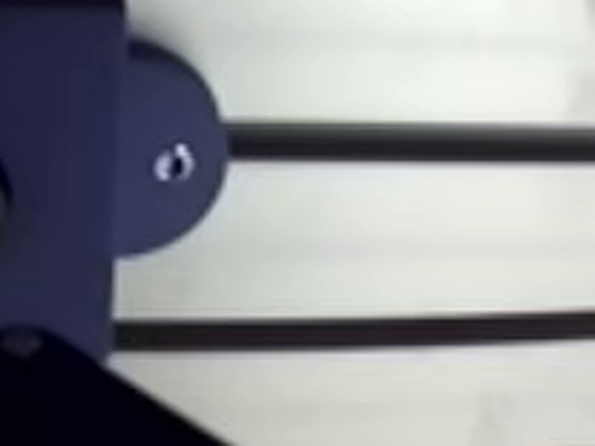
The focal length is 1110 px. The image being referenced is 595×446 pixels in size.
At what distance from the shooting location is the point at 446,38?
0.736 ft

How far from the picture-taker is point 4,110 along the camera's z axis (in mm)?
188

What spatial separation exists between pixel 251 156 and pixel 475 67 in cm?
5.1

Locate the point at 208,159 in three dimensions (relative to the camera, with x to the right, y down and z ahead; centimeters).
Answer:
(-1.8, -1.2, 21.6)

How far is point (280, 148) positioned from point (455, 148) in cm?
4.0

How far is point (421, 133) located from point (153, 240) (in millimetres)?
63

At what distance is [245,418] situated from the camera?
26.8 centimetres

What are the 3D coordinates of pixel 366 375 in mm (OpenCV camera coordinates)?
(17, 37, 267)

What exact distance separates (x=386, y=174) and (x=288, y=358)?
5.2 cm

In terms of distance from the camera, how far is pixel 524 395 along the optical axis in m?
0.282

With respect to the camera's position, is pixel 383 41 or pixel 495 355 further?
pixel 495 355

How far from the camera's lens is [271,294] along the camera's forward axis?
0.816 ft

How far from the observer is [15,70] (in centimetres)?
18.5

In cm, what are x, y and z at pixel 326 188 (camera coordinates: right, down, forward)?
(0.6, -0.7, 23.7)

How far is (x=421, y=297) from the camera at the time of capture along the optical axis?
0.257 m

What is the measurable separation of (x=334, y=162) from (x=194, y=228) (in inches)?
1.34

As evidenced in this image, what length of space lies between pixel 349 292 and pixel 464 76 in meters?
0.056

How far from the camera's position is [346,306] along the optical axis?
254mm

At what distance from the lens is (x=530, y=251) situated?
0.843ft
